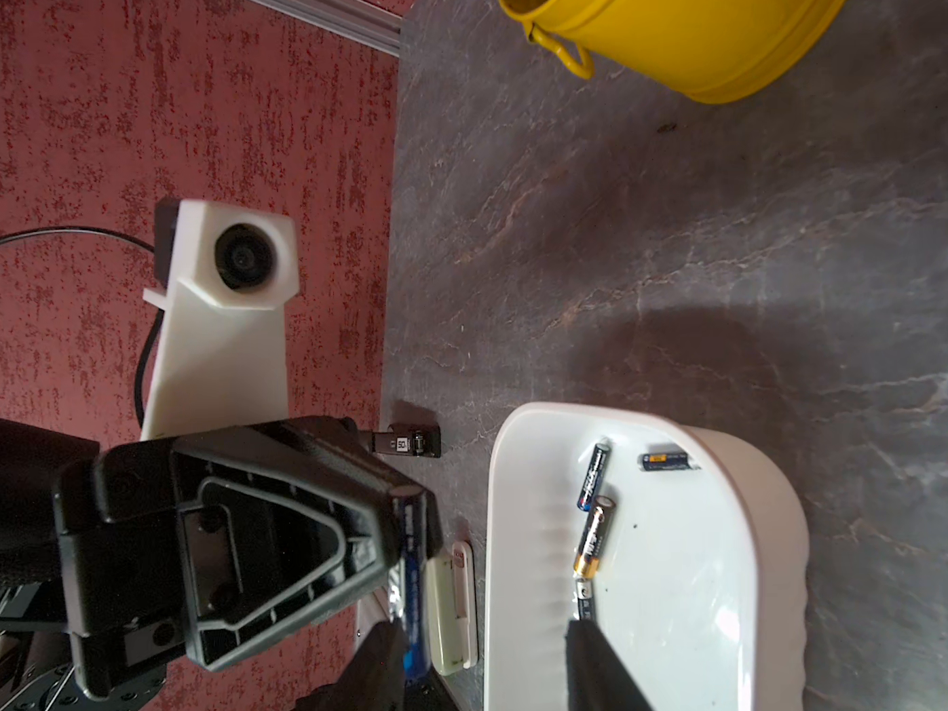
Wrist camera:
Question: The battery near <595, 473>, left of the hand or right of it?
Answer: right

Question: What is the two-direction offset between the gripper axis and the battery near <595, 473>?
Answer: right by 73 millimetres / down by 85 millimetres

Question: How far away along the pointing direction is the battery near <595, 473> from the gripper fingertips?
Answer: approximately 171 millimetres

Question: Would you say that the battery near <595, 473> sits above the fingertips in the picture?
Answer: yes

